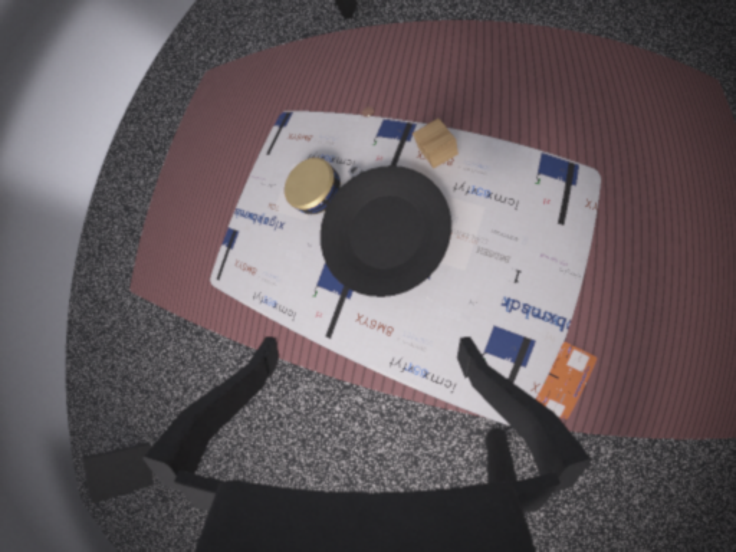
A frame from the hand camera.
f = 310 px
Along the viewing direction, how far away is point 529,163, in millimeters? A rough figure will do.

About 360 millimetres.

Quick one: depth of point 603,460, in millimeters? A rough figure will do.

About 869 millimetres.

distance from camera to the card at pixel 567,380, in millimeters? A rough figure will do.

About 307 millimetres.

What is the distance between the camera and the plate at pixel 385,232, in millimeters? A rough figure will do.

About 412 millimetres.

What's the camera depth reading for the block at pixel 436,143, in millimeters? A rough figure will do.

About 365 millimetres.

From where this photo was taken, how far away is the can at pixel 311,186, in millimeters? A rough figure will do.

About 428 millimetres.

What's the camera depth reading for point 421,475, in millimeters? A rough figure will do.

About 1131 millimetres.

